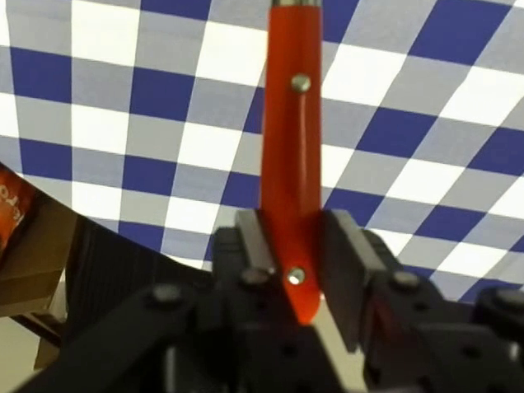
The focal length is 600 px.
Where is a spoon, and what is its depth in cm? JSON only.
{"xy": [294, 109], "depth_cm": 16.0}
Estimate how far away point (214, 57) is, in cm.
38.2
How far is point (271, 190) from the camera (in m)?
0.164
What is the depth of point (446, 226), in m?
0.488
